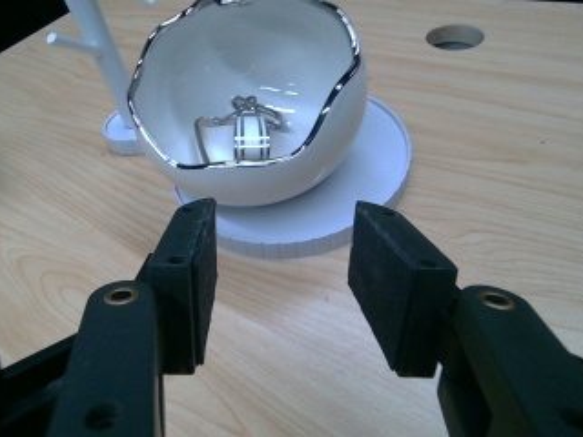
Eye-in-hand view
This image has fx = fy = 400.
Input: Tell me which of the spot at (511, 317) and the spot at (450, 246) is more distant from the lens.
Output: spot at (450, 246)
Input: what depth is the spot at (308, 22) at
[inches]
Output: 9.3
Input: What's the camera depth reading for the spot at (359, 261), in inches?
Output: 4.0
Input: Estimate the camera's range to the spot at (195, 255). [inches]
Output: 3.1
